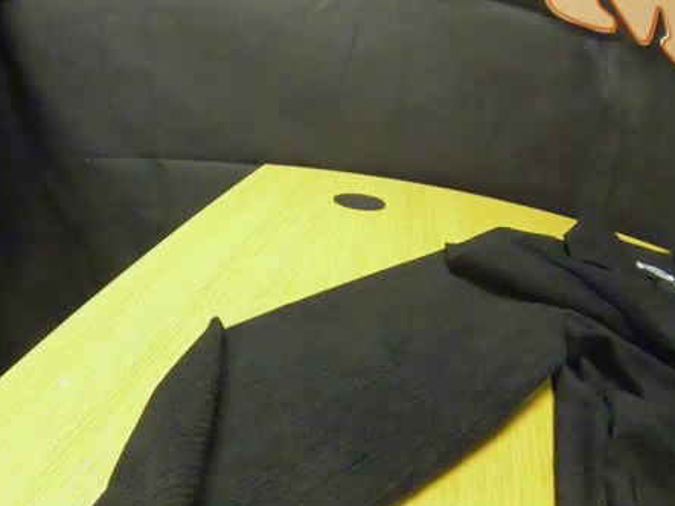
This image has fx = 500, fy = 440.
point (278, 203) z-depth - 18 inches
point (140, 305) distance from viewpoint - 10 inches
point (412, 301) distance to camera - 11 inches
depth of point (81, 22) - 23 inches
